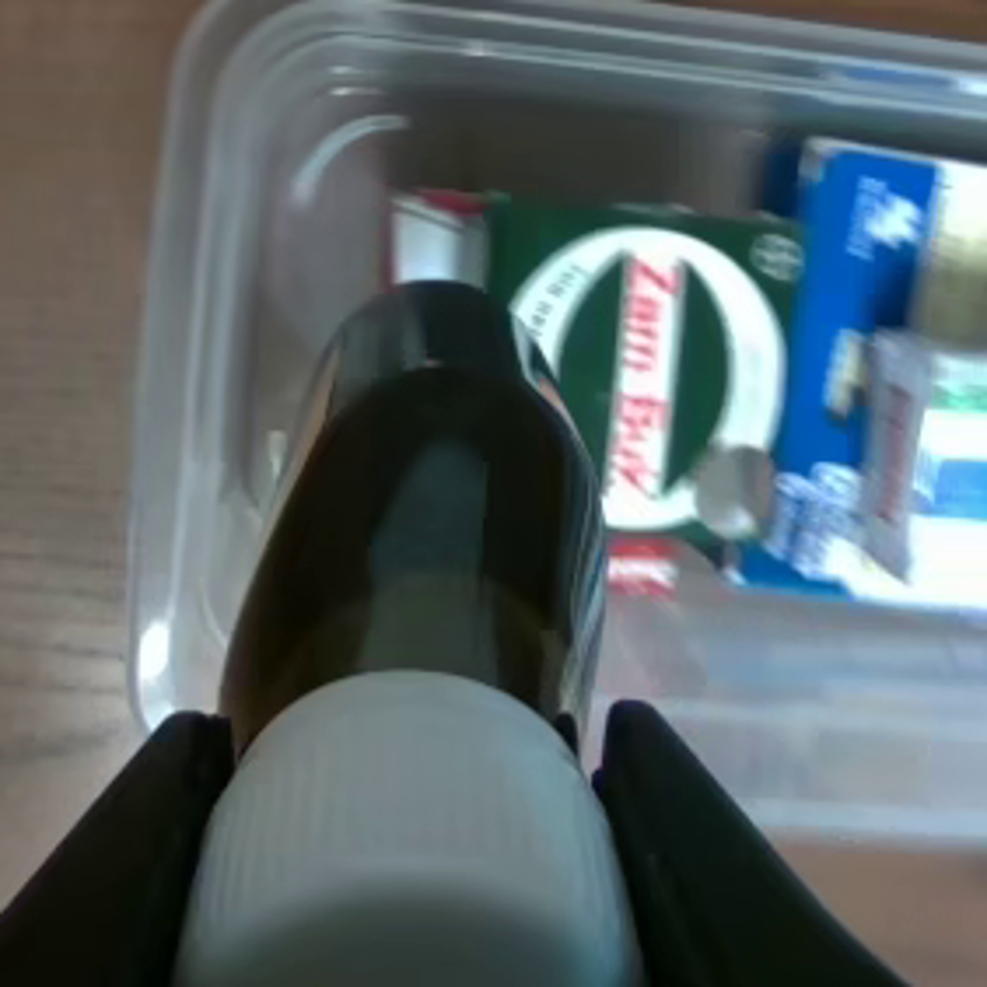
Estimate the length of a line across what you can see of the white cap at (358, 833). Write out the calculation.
True size ≈ 2.7 cm
Endpoints: (208, 833), (607, 833)
Apparent size = 607 - 208 = 399 px
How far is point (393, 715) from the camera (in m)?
0.079
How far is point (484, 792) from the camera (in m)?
0.073
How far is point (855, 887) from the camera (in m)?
0.309
